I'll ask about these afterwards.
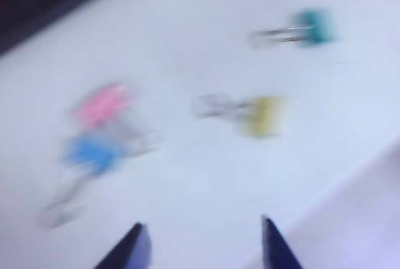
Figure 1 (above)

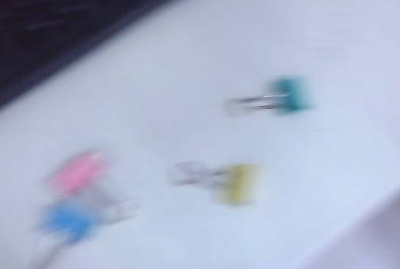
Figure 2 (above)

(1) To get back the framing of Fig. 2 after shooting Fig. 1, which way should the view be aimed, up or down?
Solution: Up.
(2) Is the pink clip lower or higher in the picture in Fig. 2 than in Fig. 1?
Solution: Lower.
